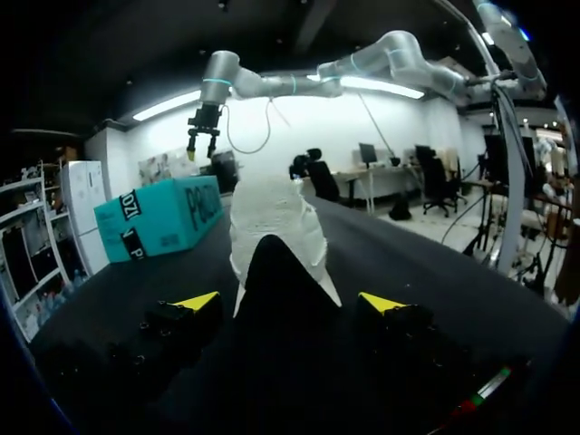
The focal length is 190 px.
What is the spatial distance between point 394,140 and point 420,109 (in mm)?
1476

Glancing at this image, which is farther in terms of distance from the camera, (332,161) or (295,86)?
(332,161)

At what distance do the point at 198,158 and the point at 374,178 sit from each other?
337.3 centimetres

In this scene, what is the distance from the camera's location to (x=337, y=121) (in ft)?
10.37

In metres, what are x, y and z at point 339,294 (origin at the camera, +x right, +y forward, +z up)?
(0.047, 0.172, -0.070)

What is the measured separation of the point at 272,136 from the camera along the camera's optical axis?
9.968 ft

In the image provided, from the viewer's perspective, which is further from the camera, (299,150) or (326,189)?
(299,150)

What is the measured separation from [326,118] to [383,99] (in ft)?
5.17

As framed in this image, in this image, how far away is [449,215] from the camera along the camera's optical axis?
88.54 inches

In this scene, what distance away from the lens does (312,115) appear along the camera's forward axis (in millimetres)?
3064

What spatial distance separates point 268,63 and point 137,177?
10.305 feet

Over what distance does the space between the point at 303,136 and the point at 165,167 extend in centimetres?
253.4

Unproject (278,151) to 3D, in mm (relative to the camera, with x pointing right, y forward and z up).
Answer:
(-204, 3119, 1206)

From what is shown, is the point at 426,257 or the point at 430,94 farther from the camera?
the point at 430,94

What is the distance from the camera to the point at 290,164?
10.494 feet

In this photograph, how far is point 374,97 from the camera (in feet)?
10.33

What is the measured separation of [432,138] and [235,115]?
460.7 cm

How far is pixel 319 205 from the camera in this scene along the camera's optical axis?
614mm

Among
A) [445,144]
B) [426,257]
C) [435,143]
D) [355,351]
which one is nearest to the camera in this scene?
[355,351]

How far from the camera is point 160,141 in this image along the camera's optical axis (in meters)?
2.70

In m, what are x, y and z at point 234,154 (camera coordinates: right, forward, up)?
(-0.919, 2.895, 1.107)

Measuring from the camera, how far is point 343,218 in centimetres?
41.7

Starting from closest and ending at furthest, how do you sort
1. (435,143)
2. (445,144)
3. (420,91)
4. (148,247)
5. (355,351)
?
1. (355,351)
2. (148,247)
3. (420,91)
4. (445,144)
5. (435,143)
